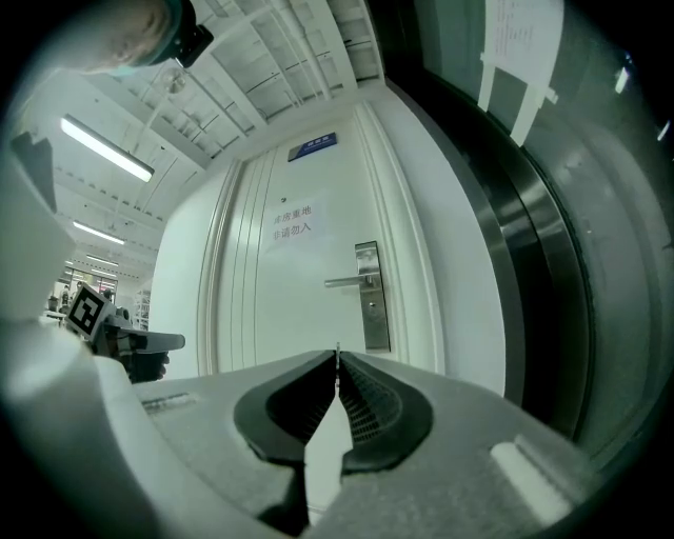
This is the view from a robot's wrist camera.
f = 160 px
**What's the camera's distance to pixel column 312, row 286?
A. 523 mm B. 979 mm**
A

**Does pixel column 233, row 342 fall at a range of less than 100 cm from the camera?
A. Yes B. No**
A

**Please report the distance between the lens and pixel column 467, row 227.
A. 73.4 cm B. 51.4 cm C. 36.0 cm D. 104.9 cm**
C

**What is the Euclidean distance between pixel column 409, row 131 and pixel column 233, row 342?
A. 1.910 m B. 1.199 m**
B

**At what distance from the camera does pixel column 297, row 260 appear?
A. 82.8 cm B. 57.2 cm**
B

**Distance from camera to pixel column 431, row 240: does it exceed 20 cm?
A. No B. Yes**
B

